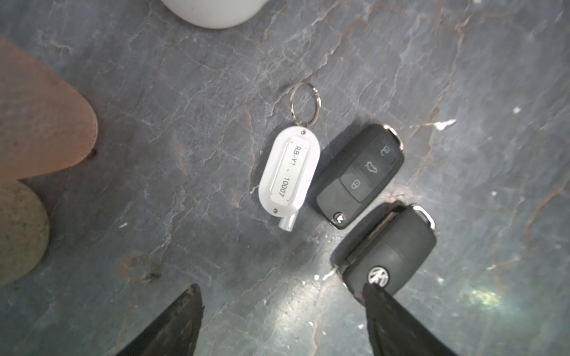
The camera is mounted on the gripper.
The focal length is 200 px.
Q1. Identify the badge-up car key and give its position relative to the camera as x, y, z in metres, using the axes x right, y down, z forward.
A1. (0.067, 0.041, 0.121)

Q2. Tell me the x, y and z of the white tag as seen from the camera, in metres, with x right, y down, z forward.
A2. (0.004, -0.004, 0.122)

